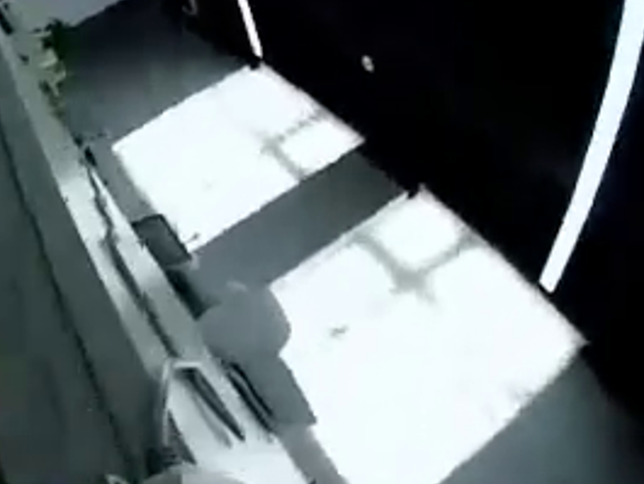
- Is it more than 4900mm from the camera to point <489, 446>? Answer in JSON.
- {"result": false}
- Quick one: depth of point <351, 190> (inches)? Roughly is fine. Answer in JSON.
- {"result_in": 157}
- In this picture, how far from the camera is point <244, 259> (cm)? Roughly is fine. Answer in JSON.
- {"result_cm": 371}
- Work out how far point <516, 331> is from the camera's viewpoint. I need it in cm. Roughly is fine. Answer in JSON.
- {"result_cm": 319}
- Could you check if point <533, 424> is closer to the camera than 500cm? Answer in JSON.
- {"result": true}
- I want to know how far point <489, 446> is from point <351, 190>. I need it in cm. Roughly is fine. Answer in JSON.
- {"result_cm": 214}
